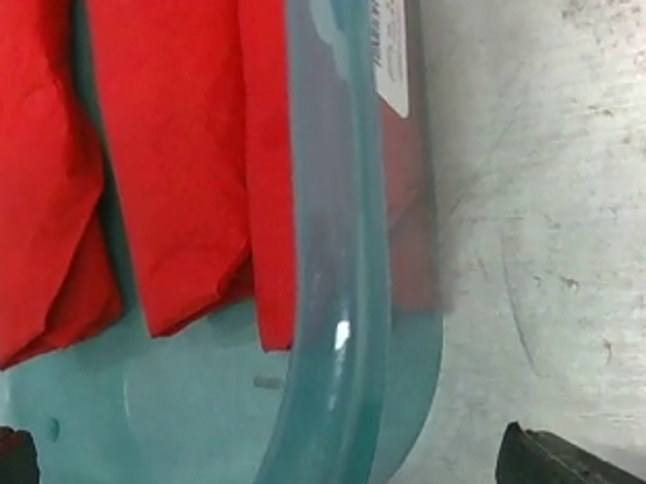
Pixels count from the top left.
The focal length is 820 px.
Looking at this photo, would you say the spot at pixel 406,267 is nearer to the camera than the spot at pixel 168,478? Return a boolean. True
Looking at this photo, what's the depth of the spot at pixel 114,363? 278 mm.
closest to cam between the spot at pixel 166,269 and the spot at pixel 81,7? The spot at pixel 166,269.
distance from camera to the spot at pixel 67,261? 260 mm.
